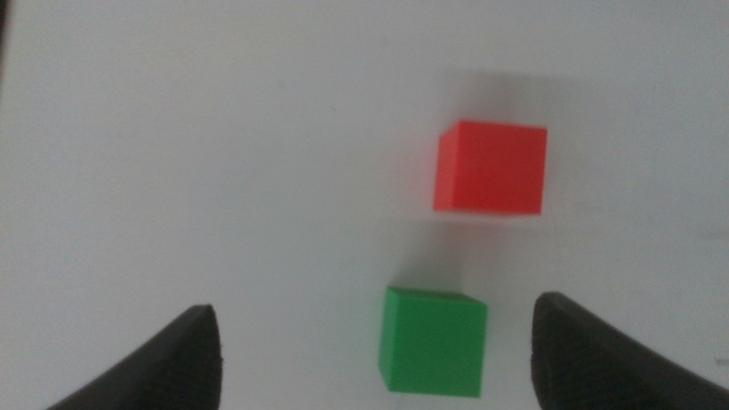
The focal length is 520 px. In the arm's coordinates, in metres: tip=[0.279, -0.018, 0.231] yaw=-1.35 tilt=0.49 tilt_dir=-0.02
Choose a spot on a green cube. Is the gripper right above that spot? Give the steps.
Green cube: pixel (433, 341)
Spot straight below the gripper: (333, 291)
Gap right in the picture: about 0.048 m
Gap up in the picture: about -0.024 m
Picture right, in the arm's axes = (cos(yaw), sin(yaw)) = (cos(-1.35), sin(-1.35)) = (0.219, -0.976)
Picture up, in the arm's axes = (-sin(yaw), cos(yaw)) = (0.976, 0.219)
Move = gap right * picture right + gap up * picture up = 0.048 * (0.219, -0.976) + (-0.024) * (0.976, 0.219) = (-0.013, -0.052) m
New position = tip + move = (0.279, -0.018) + (-0.013, -0.052) = (0.266, -0.070) m
Length of the move = sqrt((-0.013)^2 + (-0.052)^2) = 0.054 m
Lined up (within 0.02 m)? 0.054 >= 0.02, so no
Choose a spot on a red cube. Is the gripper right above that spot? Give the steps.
Red cube: pixel (490, 166)
Spot straight below the gripper: (333, 291)
Gap right in the picture: about 0.084 m
Gap up in the picture: about 0.067 m
Picture right, in the arm's axes = (cos(yaw), sin(yaw)) = (cos(-1.35), sin(-1.35)) = (0.219, -0.976)
Picture up, in the arm's axes = (-sin(yaw), cos(yaw)) = (0.976, 0.219)
Move = gap right * picture right + gap up * picture up = 0.084 * (0.219, -0.976) + 0.067 * (0.976, 0.219) = (0.084, -0.067) m
New position = tip + move = (0.279, -0.018) + (0.084, -0.067) = (0.363, -0.085) m
Length of the move = sqrt(0.084^2 + (-0.067)^2) = 0.107 m
Lined up (within 0.02 m)? 0.107 >= 0.02, so no
